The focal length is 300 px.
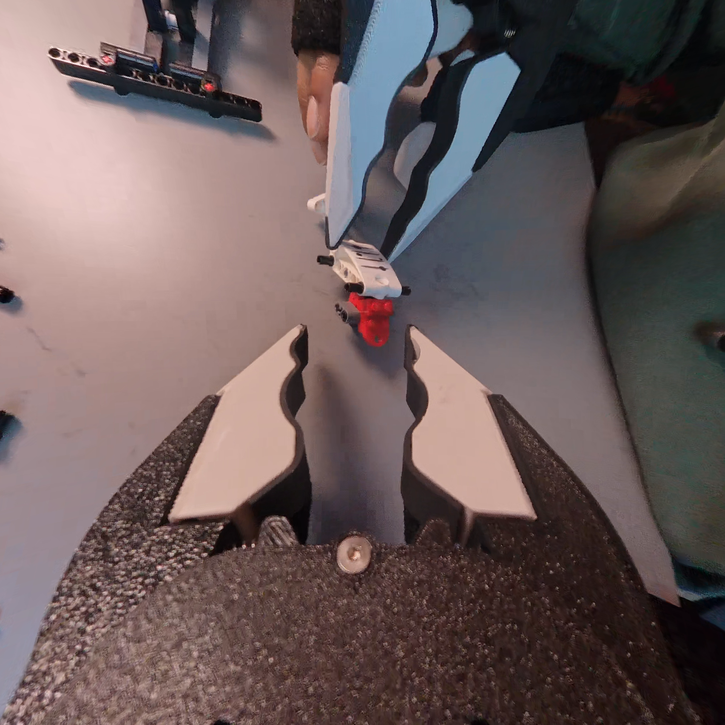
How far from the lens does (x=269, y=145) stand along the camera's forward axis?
0.189 metres

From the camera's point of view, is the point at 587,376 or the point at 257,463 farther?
the point at 587,376

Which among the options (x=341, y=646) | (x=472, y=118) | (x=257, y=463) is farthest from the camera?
(x=472, y=118)

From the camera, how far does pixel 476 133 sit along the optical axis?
0.142 m

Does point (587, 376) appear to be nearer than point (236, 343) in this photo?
No

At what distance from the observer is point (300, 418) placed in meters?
0.158

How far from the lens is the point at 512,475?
7.0 centimetres

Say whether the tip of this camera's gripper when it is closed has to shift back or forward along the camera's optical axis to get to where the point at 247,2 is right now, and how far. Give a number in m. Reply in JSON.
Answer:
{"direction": "forward", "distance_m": 0.057}

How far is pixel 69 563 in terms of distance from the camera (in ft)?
0.392

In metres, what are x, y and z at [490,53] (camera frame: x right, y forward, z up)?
(0.053, 0.126, 0.128)

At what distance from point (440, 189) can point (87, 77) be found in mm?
197

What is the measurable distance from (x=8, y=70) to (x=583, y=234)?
375 mm

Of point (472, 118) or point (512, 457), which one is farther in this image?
point (472, 118)

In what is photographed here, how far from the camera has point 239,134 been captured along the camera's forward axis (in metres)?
0.186

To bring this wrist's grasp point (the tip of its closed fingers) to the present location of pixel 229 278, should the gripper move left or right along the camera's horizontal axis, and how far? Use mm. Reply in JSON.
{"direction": "left", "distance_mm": 72}

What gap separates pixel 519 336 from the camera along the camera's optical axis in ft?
0.675

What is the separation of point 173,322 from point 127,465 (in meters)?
0.069

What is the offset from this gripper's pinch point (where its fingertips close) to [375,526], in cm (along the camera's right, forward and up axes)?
(0.7, 0.2, -9.8)

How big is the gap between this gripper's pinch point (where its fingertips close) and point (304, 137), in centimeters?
14.4

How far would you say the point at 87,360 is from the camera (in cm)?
13.9

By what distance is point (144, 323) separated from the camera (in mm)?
149

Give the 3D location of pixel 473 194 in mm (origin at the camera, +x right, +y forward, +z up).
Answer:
(82, 224, 124)

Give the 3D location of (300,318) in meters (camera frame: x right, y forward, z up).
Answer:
(-0.035, 0.170, 0.024)

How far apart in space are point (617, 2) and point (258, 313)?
1.061 feet

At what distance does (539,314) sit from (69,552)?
11.13 inches

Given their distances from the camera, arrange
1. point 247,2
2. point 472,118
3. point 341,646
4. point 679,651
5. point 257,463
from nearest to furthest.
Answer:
1. point 341,646
2. point 257,463
3. point 472,118
4. point 679,651
5. point 247,2

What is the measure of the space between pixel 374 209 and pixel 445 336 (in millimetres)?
95
